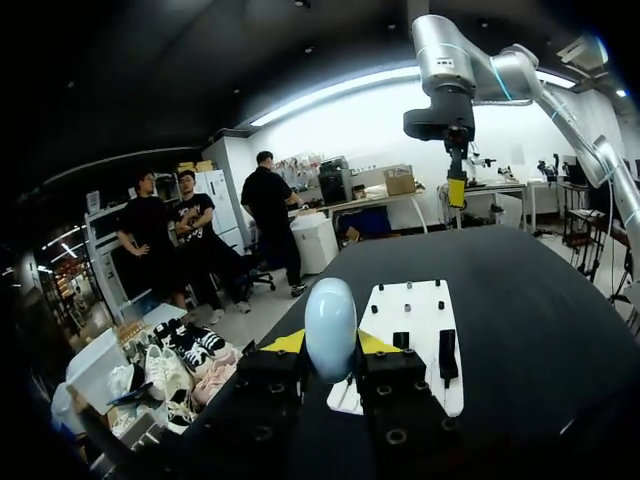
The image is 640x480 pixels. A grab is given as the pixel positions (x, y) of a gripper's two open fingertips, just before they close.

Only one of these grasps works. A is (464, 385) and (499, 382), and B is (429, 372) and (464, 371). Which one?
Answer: B

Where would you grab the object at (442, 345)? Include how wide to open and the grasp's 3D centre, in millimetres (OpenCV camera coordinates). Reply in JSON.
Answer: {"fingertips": [[429, 364], [462, 361]], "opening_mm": 43, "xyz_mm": [135, 135, 203]}

